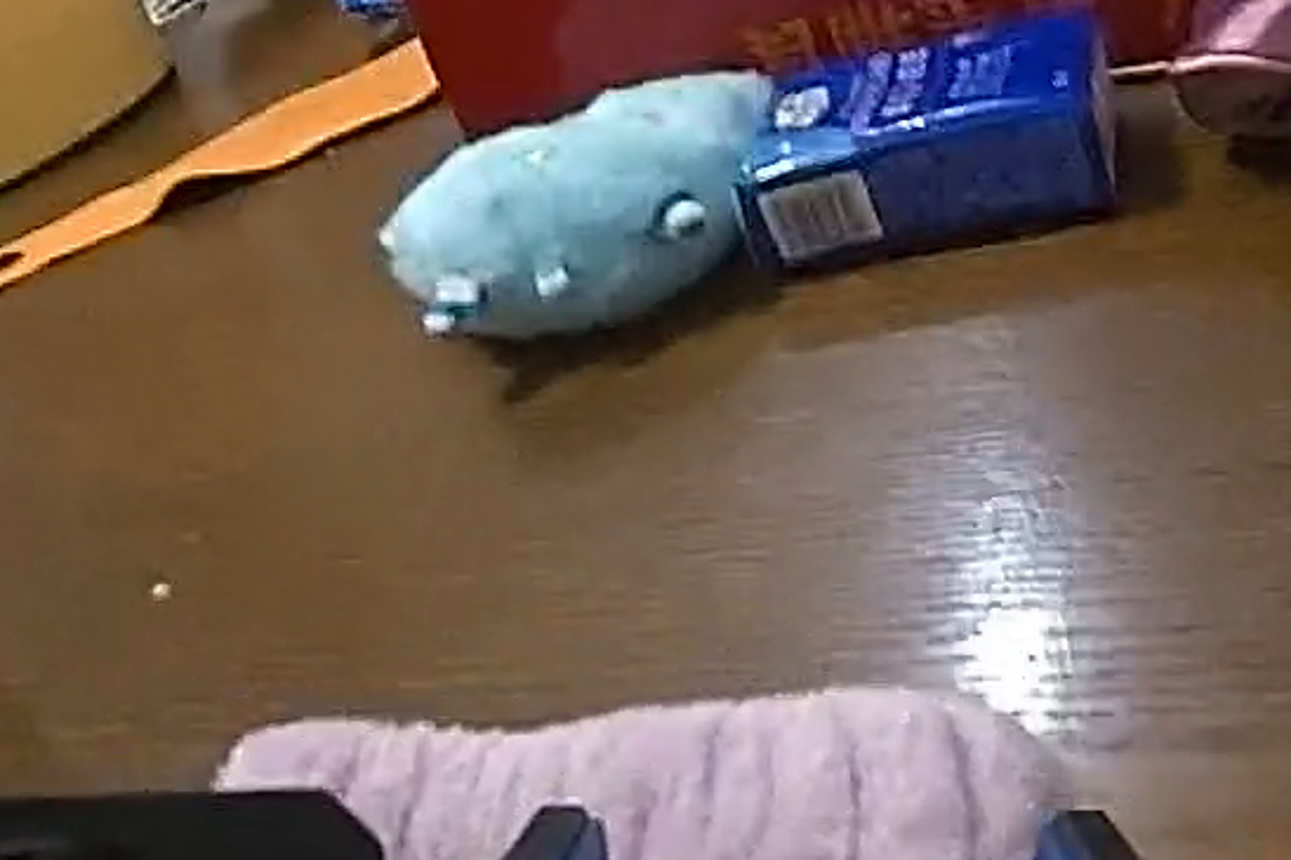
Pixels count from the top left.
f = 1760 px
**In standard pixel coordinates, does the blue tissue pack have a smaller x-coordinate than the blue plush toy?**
no

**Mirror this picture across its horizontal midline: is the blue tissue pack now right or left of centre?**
right

